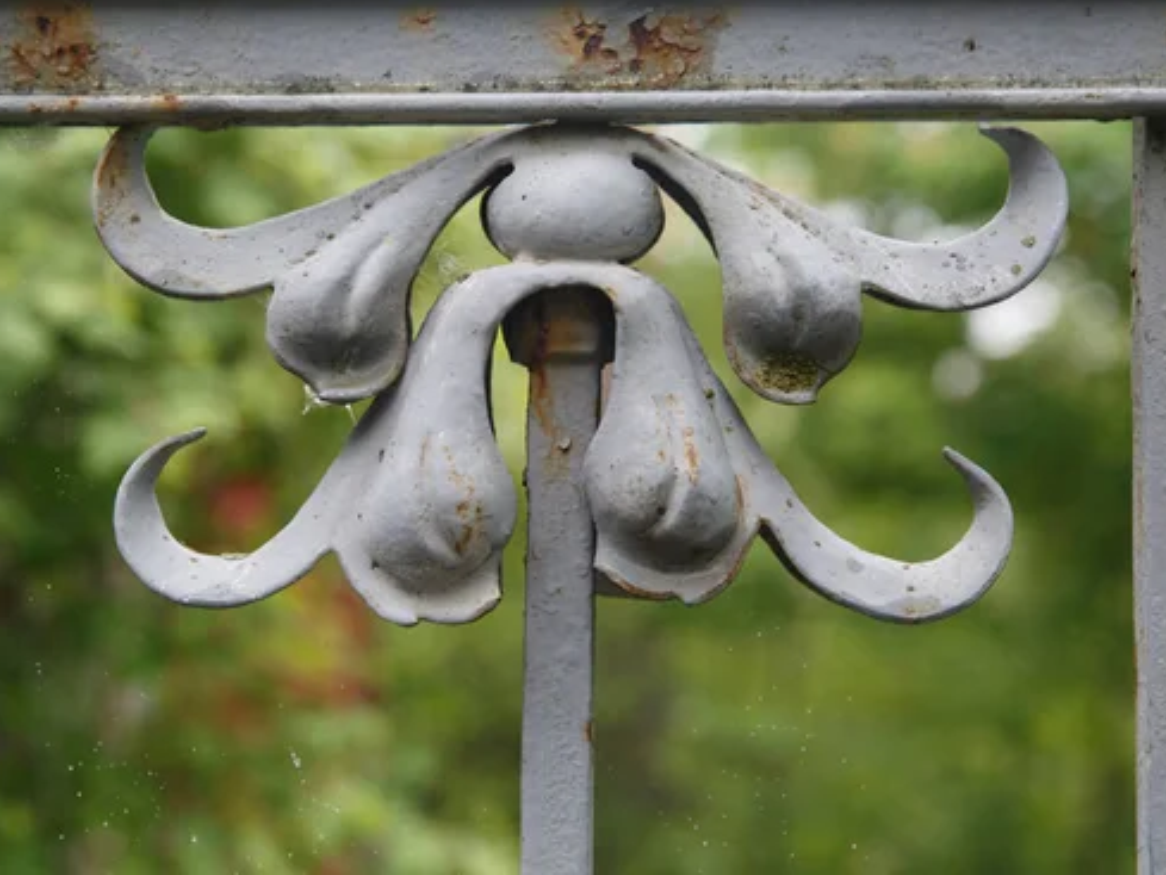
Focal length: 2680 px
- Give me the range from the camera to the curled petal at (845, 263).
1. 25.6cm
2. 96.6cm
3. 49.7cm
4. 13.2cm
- 3. 49.7cm
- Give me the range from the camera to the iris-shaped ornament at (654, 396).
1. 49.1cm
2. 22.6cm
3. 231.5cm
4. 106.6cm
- 1. 49.1cm
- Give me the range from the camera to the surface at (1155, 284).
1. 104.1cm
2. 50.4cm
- 2. 50.4cm
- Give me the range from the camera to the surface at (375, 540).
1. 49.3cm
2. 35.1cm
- 1. 49.3cm
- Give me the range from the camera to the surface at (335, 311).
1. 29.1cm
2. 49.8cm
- 2. 49.8cm
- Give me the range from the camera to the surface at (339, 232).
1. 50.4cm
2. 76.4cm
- 1. 50.4cm
